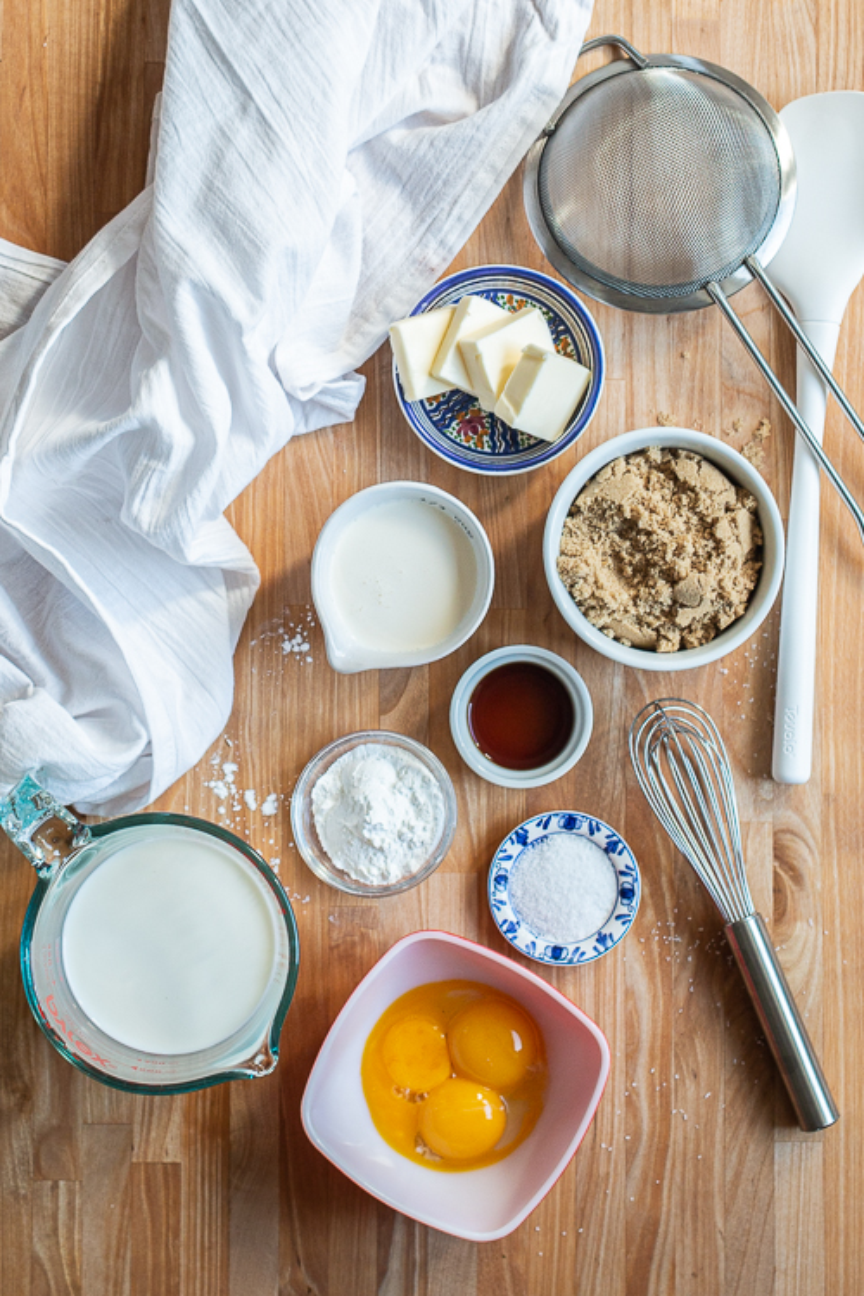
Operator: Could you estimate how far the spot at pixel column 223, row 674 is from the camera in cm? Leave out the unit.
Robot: 54.8
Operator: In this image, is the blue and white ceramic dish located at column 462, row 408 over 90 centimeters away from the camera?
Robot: no
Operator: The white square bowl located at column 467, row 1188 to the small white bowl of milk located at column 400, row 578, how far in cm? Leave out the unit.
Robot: 25.6
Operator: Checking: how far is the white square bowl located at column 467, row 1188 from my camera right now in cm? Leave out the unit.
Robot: 53.1
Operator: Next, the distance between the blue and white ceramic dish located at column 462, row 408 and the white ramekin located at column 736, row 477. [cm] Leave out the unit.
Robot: 12.0
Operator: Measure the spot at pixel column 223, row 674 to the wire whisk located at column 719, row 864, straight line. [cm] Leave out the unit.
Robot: 23.4
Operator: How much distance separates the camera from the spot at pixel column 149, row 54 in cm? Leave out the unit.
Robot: 55.5
